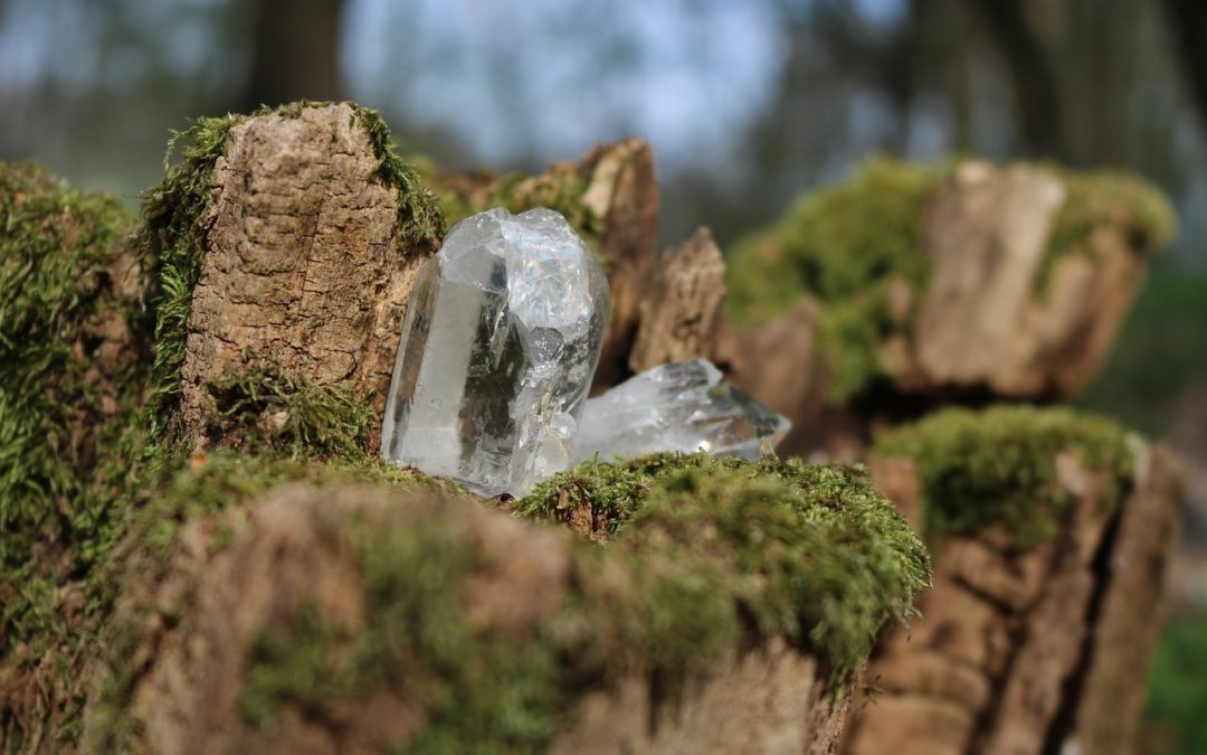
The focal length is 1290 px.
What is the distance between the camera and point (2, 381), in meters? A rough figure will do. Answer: roughly 0.29 m
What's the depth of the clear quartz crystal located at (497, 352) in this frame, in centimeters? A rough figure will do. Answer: roughly 27 cm
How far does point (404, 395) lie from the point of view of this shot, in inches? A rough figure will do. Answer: roughly 11 in
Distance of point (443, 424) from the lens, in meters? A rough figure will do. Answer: roughly 0.27 m
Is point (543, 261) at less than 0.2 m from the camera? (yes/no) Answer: no
